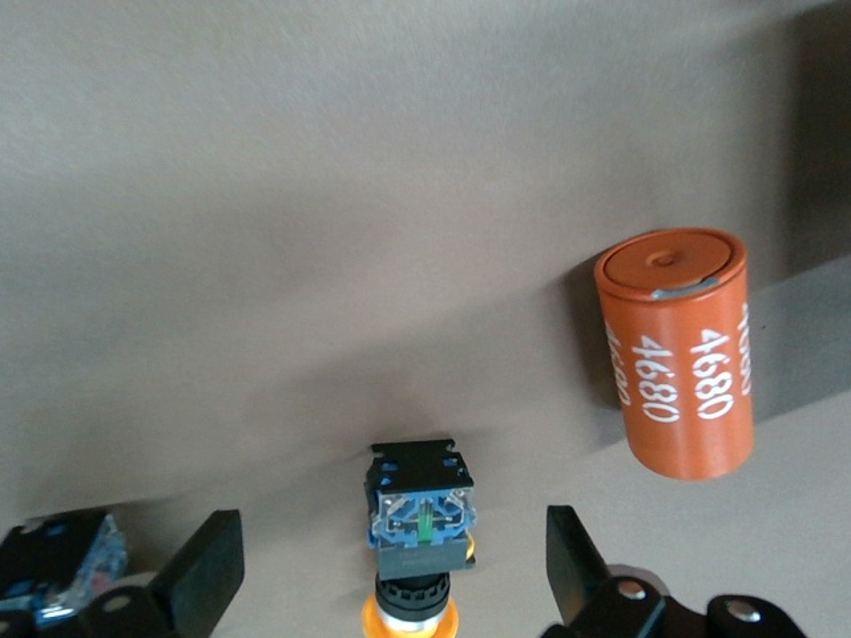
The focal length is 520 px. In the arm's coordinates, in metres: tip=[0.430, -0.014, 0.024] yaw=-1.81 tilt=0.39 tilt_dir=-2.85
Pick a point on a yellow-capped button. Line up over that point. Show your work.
Yellow-capped button: pixel (420, 519)
Where the gripper would land: (392, 498)
Offset right in the image: about 0.009 m
Offset up in the image: about -0.009 m
Image right, in the arm's axes = (cos(yaw), sin(yaw)) = (cos(-1.81), sin(-1.81)) = (-0.237, -0.972)
Image up, in the arm's axes = (-sin(yaw), cos(yaw)) = (0.972, -0.237)
Move = offset right * image right + offset up * image up = 0.009 * (-0.237, -0.972) + (-0.009) * (0.972, -0.237) = (-0.011, -0.007) m
Goal = tip + move = (0.430, -0.014) + (-0.011, -0.007) = (0.419, -0.021) m
Length of the move = sqrt((-0.011)^2 + (-0.007)^2) = 0.013 m
Lined up before moving (within 0.02 m)? 0.013 < 0.02, so yes
